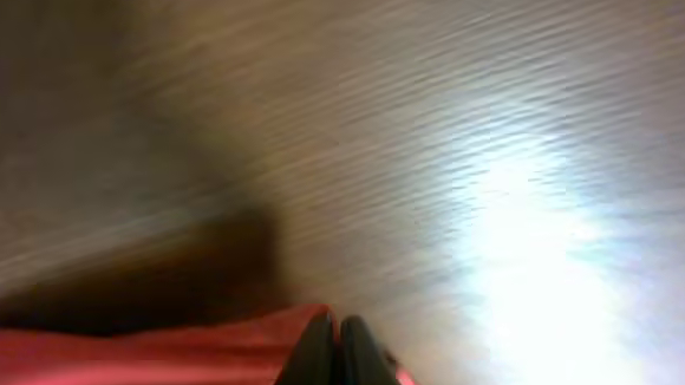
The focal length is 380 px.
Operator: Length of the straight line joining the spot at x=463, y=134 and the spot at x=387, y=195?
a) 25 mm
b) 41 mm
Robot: a) 25 mm
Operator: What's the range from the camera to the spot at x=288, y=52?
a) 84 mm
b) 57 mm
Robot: a) 84 mm
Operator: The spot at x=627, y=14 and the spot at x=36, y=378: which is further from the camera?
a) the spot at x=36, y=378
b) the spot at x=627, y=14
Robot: a) the spot at x=36, y=378
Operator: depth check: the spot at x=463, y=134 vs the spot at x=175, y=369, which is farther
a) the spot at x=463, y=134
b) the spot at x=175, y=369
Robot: b) the spot at x=175, y=369
